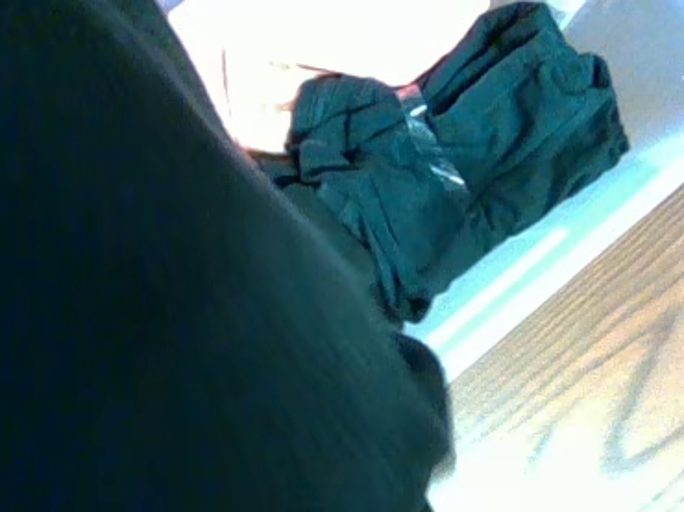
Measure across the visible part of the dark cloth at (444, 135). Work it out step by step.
Physical span ~ 14.5 cm
Opposite edges: (338, 220), (564, 41)
Apparent span = sqrt((564 - 338)**2 + (220 - 41)**2) = 288 px
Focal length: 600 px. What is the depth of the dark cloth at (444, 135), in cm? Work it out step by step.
Depth = focal length * physical span / apparent span = 600 * 14.5 / 288 = 30.2 cm
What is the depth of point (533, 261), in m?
0.300
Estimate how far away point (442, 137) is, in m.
0.331
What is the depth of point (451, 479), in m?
0.383
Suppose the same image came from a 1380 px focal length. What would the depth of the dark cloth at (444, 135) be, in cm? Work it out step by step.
Depth = focal length * physical span / apparent span = 1380 * 14.5 / 288 = 69.5 cm
